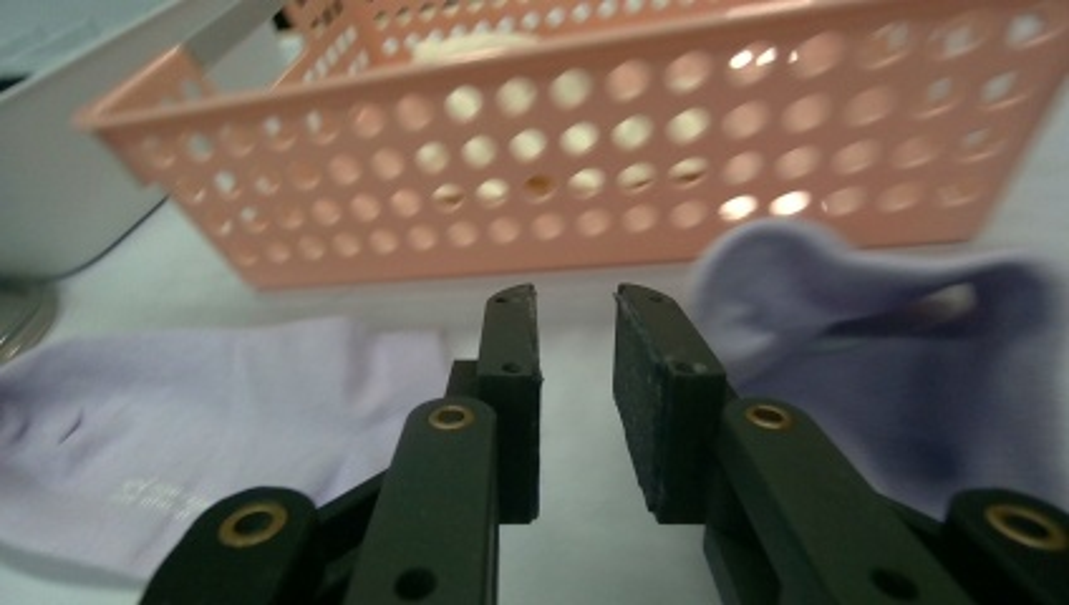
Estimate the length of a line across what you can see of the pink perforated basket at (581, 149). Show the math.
True size ~ 26.8 cm
Edge pixels: (107, 143), (1027, 143)
Size in the image = 1027 - 107 = 920 px
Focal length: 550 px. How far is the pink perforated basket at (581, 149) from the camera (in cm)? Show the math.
Distance from the camera = focal length * true size / size in the image = 550 * 26.8 / 920 = 16.0 cm
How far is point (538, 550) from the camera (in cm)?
13.2
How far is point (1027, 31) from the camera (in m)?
0.12
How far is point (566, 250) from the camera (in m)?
0.19
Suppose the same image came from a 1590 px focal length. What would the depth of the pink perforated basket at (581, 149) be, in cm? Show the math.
Distance from the camera = focal length * true size / size in the image = 1590 * 26.8 / 920 = 46.3 cm
